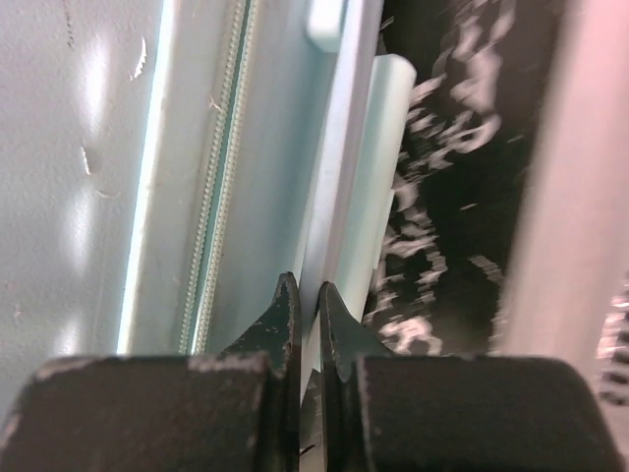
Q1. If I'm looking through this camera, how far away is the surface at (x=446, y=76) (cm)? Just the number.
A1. 19.8

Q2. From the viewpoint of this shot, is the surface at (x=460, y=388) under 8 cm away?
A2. Yes.

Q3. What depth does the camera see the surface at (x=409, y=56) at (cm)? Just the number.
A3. 20.6

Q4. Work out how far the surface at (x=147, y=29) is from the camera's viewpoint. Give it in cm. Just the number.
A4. 14.1

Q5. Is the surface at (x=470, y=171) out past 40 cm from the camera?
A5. No.

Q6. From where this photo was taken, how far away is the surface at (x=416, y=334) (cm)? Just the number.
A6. 21.2

